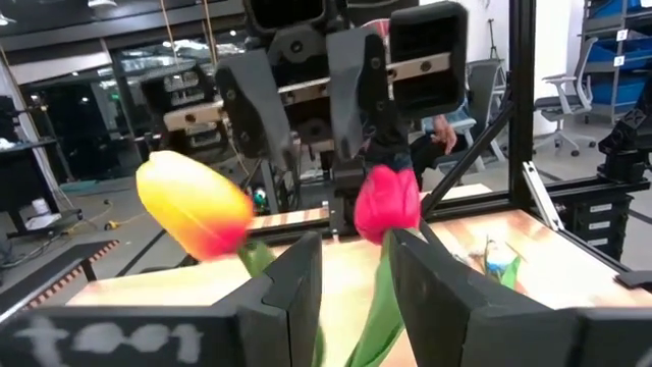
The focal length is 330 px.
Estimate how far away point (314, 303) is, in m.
0.083
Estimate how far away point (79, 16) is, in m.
4.310
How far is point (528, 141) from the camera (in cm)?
67.9
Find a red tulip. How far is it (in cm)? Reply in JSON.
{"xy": [388, 203], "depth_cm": 17.0}
